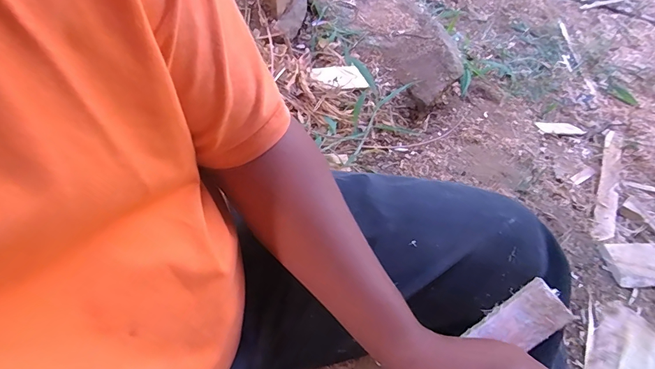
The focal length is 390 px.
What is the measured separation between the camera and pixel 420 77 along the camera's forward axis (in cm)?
84.4

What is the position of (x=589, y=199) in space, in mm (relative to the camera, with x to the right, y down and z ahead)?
(664, 38, 994)

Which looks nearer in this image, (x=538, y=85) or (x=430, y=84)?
(x=430, y=84)

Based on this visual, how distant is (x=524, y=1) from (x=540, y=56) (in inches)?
13.08

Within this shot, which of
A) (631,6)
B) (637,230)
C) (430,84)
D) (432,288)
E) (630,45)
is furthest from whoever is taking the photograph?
(631,6)

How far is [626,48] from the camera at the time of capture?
59.59 inches

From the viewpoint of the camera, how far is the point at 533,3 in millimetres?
1488

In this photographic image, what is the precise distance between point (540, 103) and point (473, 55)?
25.4 cm

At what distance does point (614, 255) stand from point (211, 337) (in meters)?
0.924

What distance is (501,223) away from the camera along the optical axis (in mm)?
392

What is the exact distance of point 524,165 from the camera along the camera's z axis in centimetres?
95.6

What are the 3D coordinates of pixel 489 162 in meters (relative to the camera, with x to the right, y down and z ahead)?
(0.376, -0.051, 0.913)

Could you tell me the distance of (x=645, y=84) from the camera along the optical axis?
1.390 metres

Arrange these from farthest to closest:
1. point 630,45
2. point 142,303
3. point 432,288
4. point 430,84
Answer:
point 630,45
point 430,84
point 432,288
point 142,303

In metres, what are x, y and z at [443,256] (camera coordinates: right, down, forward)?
(0.113, 0.070, 0.383)

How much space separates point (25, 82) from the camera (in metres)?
0.153

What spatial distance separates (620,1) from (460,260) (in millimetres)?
1946

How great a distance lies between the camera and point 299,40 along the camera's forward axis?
33.24 inches

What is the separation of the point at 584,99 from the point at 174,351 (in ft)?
4.637

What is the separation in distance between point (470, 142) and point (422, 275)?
606 mm

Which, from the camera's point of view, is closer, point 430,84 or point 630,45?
point 430,84

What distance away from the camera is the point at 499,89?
3.679ft

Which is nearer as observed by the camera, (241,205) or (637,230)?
(241,205)
